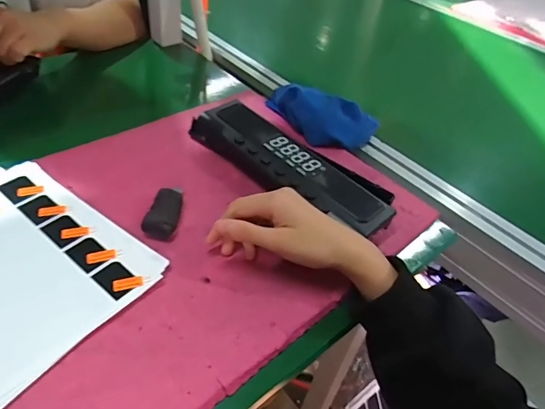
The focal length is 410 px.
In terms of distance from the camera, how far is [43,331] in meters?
0.31

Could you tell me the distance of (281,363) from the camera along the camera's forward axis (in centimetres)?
35.1

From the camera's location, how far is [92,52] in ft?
2.14

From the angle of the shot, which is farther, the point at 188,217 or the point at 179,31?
the point at 179,31

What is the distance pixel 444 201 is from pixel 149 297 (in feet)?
1.14

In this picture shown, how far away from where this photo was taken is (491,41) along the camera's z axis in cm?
83.9

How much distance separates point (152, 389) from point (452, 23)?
94.8cm

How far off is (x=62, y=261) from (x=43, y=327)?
6.0cm

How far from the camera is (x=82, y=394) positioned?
0.28 m

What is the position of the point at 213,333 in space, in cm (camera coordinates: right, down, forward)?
(-4.6, 10.2, 32.7)

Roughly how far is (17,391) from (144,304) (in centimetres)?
9.9

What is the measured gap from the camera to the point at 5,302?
32.3cm

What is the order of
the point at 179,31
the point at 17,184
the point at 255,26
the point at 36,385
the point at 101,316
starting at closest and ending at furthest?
the point at 36,385, the point at 101,316, the point at 17,184, the point at 179,31, the point at 255,26

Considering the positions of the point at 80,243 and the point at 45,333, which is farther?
the point at 80,243

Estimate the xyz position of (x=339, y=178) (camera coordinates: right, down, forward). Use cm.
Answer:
(7.0, -2.7, 43.3)

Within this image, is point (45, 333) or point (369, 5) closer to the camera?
point (45, 333)

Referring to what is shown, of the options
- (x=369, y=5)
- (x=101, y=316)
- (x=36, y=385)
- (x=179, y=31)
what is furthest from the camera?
(x=369, y=5)

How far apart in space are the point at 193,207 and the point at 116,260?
97 millimetres

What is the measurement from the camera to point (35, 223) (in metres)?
0.38

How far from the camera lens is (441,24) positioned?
0.95m

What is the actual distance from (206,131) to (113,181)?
119 mm

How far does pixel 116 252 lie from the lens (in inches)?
14.23

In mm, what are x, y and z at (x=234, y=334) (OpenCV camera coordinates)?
(-30, 103, 327)
